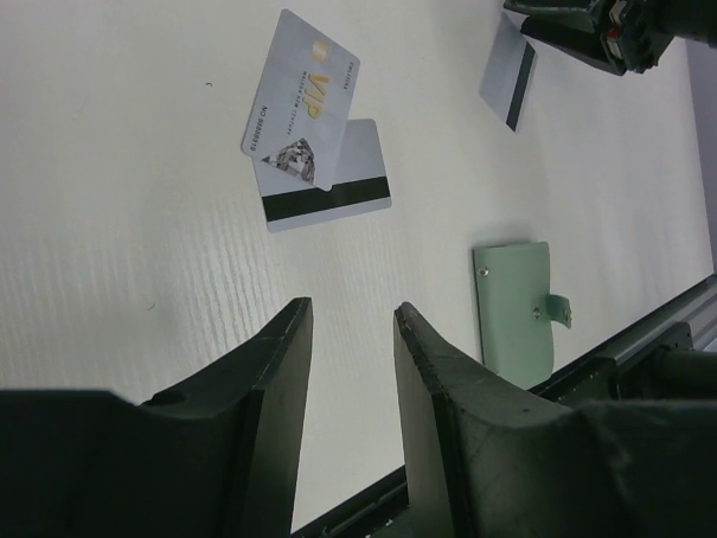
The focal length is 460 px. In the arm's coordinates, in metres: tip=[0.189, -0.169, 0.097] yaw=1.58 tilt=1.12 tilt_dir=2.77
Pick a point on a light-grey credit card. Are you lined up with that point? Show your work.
Light-grey credit card: pixel (302, 102)
Going straight down, the gripper lands at: (238, 312)
Gap right in the image ~ 0.031 m
Gap up in the image ~ 0.111 m
Image right, in the arm's axes = (cos(yaw), sin(yaw)) = (cos(1.58), sin(1.58)) = (-0.009, 1.000)
Image up, in the arm's axes = (-sin(yaw), cos(yaw)) = (-1.000, -0.009)
Move = gap right * image right + gap up * image up = 0.031 * (-0.009, 1.000) + 0.111 * (-1.000, -0.009) = (-0.111, 0.030) m
Goal = tip + move = (0.189, -0.169) + (-0.111, 0.030) = (0.078, -0.139) m
Distance to move = sqrt((-0.111)**2 + 0.030**2) = 0.115 m
Lined up (within 0.02 m)? 0.115 >= 0.02, so no
